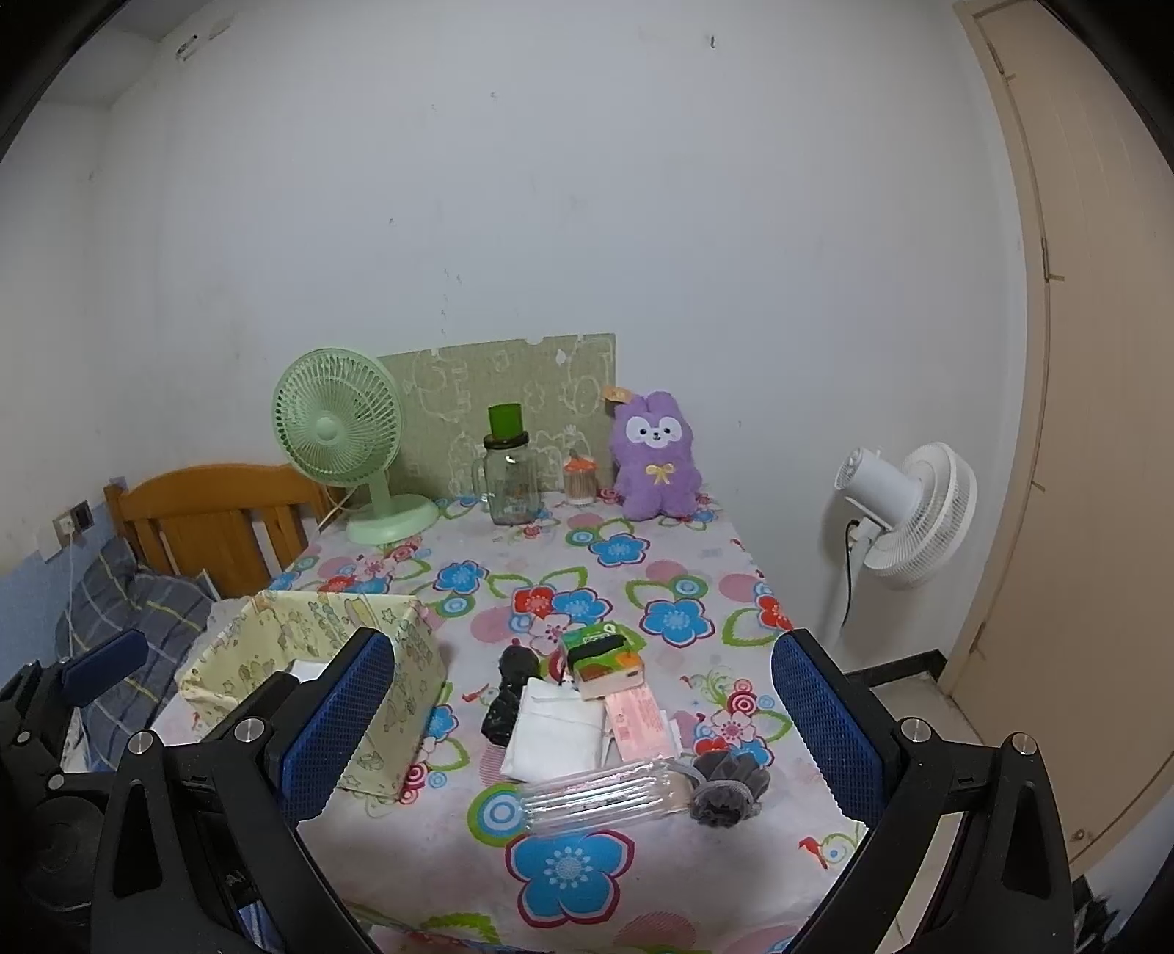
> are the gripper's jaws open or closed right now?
wide open
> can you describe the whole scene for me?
a table with a colourful flowery cloth stands against a plain white wall, with a green fan, a glass jar and a purple plush toy at the back. nearer the camera there's a yellow patterned bin and a small pile of things like a tissue pack, a folded white item and some dark fluffy bits. a wooden chair is on the left, and a white fan and a door are on the right.
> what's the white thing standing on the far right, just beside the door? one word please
fan
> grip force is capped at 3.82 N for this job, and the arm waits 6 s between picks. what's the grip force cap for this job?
3.82 N
